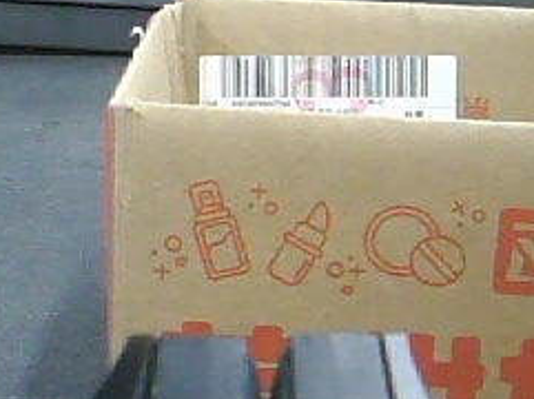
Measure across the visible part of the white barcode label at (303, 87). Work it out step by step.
Physical size ≈ 9.8 cm
Edge pixels: (202, 87), (457, 87)
Apparent size = 457 - 202 = 255 px
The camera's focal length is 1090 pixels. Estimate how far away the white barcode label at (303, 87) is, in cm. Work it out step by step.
Depth = focal length × physical size / apparent size = 1090 × 9.8 / 255 = 41.9 cm
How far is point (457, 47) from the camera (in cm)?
41.7
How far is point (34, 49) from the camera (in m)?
0.926
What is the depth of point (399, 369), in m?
0.095
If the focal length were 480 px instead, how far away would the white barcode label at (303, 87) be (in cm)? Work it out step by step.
Depth = focal length × physical size / apparent size = 480 × 9.8 / 255 = 18.4 cm
